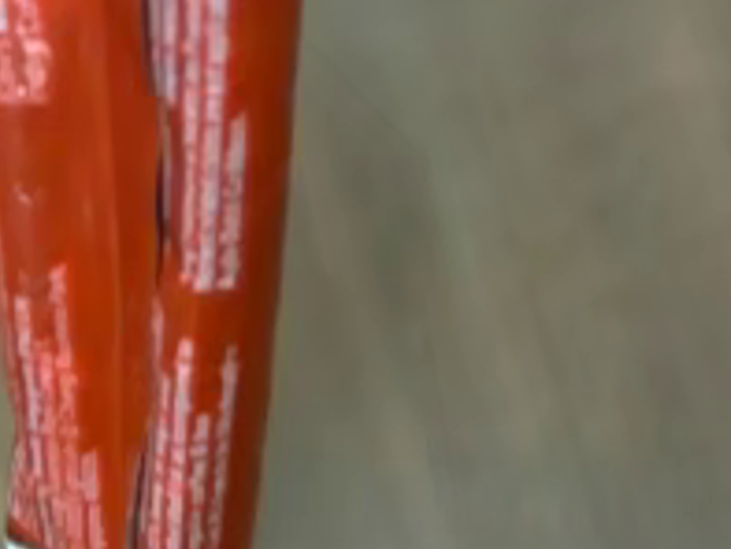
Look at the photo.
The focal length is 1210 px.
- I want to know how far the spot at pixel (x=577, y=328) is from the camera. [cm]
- 20.7 cm, roughly.
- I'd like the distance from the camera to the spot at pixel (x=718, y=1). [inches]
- Somewhere near 7.9 in.
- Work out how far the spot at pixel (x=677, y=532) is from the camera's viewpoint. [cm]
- Looks like 21.4 cm.
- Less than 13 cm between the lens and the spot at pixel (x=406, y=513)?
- No
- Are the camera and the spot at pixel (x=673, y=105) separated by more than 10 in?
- No
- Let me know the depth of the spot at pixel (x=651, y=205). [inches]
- 8.1 in or so.
